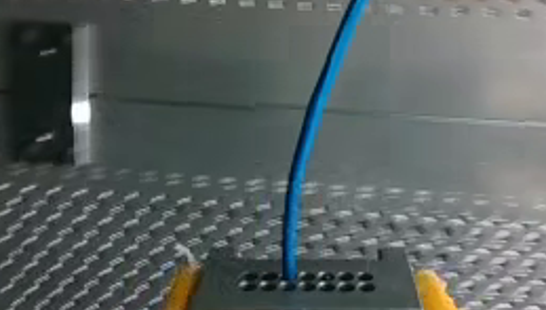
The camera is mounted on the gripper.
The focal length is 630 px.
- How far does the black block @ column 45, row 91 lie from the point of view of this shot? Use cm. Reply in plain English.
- The depth of the black block @ column 45, row 91 is 46 cm.
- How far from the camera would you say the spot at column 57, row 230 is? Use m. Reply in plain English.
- Along the camera's viewing axis, the spot at column 57, row 230 is 0.49 m out.
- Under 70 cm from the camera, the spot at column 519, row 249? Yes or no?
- Yes
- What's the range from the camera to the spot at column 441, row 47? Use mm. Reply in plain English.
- The distance between the lens and the spot at column 441, row 47 is 421 mm.
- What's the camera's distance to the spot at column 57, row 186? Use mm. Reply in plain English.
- The spot at column 57, row 186 is at a depth of 481 mm.
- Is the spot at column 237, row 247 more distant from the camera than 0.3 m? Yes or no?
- Yes
